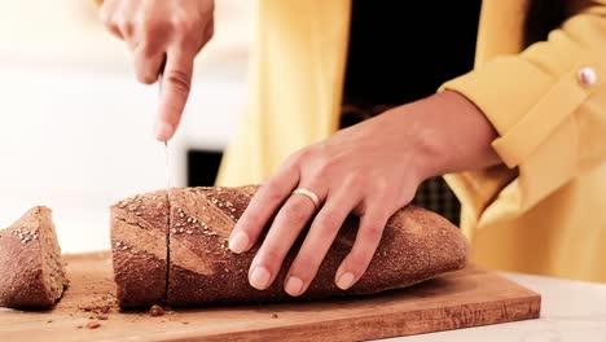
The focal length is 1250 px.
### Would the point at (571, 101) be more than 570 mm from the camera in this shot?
Yes.

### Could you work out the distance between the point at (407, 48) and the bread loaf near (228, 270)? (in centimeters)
That's roughly 34.3 cm.

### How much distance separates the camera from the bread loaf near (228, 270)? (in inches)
The camera is 33.7 in from the bread loaf near (228, 270).

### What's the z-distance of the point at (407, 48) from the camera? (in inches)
It's about 43.8 in away.

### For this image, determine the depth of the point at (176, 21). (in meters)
Maybe 0.977 m.

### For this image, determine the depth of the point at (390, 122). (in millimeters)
Approximately 917 mm.

